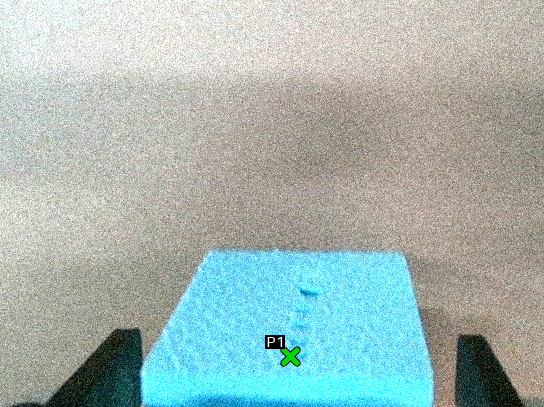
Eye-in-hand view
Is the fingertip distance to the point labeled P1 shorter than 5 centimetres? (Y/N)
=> N
